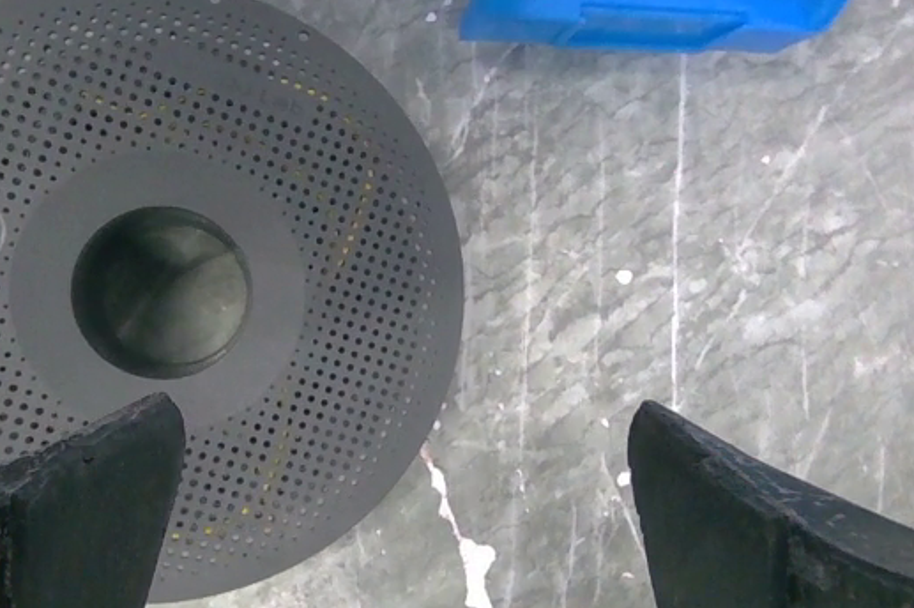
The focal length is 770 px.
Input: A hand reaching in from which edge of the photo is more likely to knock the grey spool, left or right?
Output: Left.
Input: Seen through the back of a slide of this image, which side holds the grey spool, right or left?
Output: Right.
